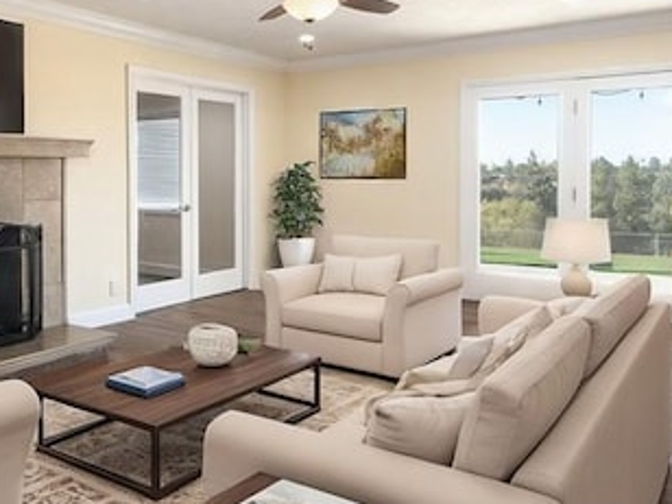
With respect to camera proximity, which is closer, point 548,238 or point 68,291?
point 548,238

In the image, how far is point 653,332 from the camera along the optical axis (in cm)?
272

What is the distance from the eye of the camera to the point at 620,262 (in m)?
6.23

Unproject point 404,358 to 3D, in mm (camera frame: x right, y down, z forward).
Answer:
(380, 616, 4163)

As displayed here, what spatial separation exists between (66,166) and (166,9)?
146 centimetres

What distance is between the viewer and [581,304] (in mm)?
2806

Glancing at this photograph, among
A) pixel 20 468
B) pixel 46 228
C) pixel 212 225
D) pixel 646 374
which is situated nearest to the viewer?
pixel 20 468

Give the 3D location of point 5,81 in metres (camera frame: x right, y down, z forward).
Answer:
(-2.36, -1.21, 4.50)

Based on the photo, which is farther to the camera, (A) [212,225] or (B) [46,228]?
(A) [212,225]

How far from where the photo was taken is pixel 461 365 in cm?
224

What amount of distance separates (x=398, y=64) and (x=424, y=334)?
3.59 meters

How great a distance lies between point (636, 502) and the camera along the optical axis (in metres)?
2.33

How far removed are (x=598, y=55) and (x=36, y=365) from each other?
5148 mm

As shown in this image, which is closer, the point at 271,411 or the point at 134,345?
the point at 271,411

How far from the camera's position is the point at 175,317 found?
19.1 ft

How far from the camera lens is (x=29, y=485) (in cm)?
275

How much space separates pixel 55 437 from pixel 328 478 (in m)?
2.05

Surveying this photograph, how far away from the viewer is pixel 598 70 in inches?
238

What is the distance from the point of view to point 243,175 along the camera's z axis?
720cm

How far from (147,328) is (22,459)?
336 cm

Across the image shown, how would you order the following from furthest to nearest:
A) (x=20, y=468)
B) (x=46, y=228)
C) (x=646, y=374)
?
1. (x=46, y=228)
2. (x=646, y=374)
3. (x=20, y=468)

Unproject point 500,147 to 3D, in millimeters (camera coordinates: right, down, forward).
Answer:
(1531, -1015, 6646)

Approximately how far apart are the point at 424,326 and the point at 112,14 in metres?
3.39
